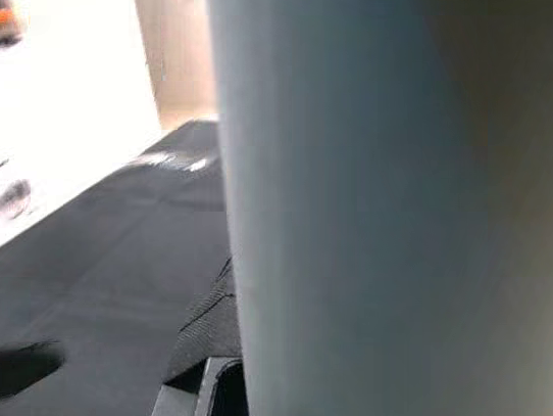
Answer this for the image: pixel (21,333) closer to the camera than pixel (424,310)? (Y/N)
N

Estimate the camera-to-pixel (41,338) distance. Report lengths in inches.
about 13.7in

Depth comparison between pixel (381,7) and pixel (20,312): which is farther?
pixel (20,312)

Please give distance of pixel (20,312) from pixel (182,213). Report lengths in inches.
about 7.3in

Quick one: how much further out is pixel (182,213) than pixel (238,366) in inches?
about 16.9in

